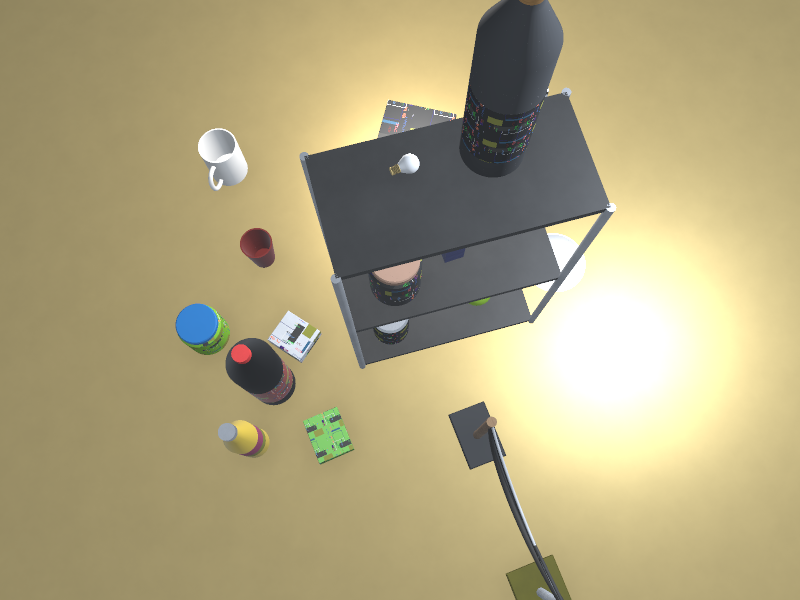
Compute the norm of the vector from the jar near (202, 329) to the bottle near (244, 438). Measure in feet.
0.8
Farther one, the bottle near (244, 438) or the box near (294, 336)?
box
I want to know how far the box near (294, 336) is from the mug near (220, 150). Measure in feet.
1.5
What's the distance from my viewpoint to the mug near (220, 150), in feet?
5.1
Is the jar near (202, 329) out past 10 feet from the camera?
No.
